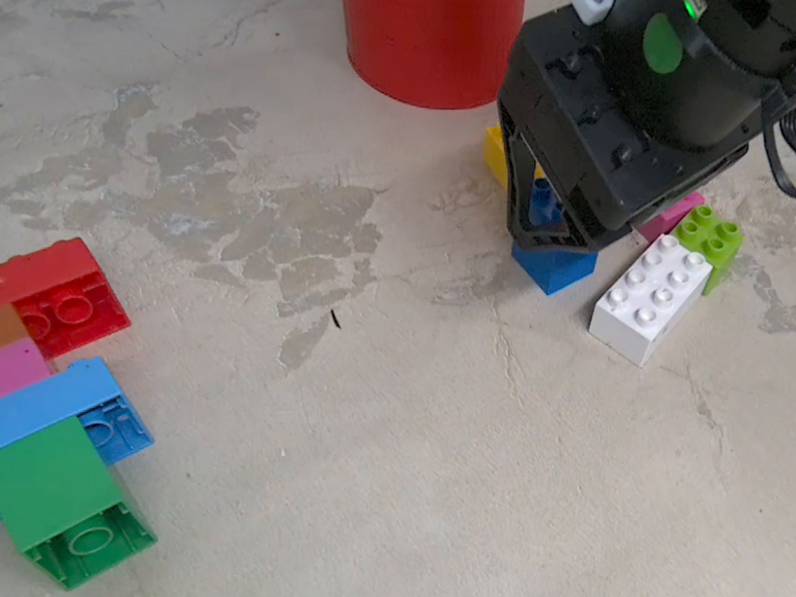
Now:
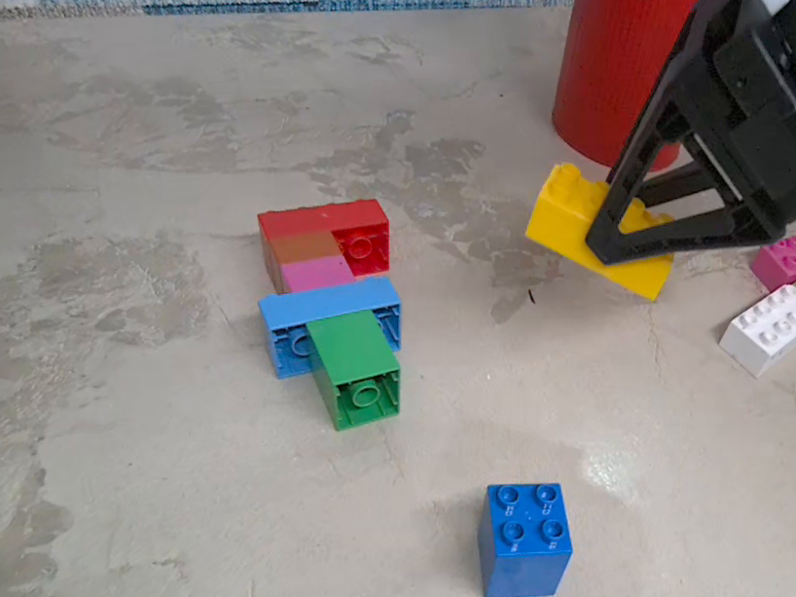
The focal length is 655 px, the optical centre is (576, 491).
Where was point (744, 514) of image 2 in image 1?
[639, 567]
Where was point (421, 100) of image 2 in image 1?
[163, 62]
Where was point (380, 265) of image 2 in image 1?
[116, 322]
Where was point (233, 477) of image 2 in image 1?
out of view
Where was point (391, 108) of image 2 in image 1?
[121, 82]
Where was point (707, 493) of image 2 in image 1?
[589, 549]
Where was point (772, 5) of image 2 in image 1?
moved
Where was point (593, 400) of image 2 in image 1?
[427, 453]
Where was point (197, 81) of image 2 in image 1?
out of view
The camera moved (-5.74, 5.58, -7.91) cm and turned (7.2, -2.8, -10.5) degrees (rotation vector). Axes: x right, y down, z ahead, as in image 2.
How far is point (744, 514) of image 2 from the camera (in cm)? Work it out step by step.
Match in image 1: (639, 567)
Lens distortion: small
Corrected for the turn = (639, 567) rotated by (-7.2, 2.8, 10.5) degrees = (650, 666)
Disparity in y = 666 - 514 = 152 px
Pixels from centre = 666 - 491 = 175 px
Depth = (focal length * move down - pixels from centre * move ahead) / disparity = (655 * 5.58 - 175 * (-7.91)) / 152 = (3654.9 - (-1384.25)) / 152 = 5039.15 / 152 = 33.2 cm
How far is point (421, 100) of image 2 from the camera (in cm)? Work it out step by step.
Match in image 1: (163, 62)
Lens distortion: small, but non-square pixels can throw off triangulation
Depth by eye ≈ 47.7 cm
